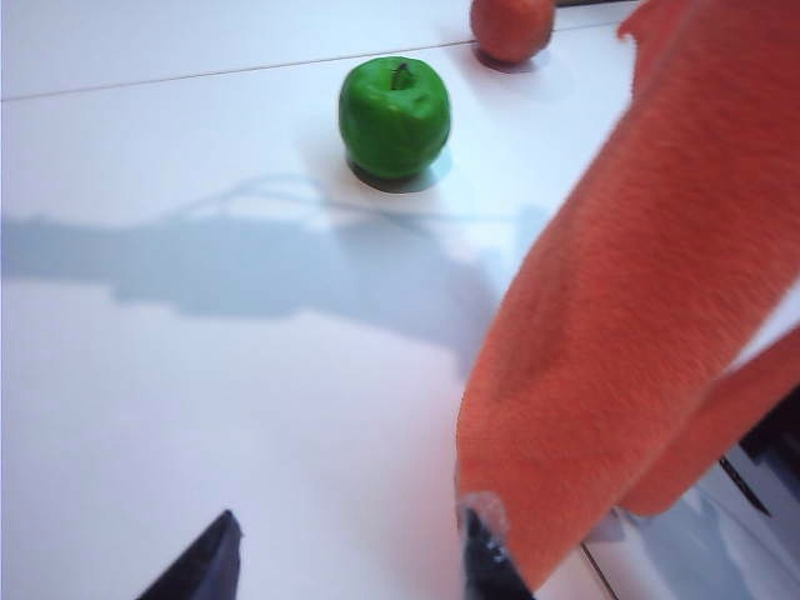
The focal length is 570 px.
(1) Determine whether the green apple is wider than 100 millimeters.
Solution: Nope
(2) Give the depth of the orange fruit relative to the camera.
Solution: Around 477 millimeters.
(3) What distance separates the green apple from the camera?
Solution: About 371 millimeters from the camera.
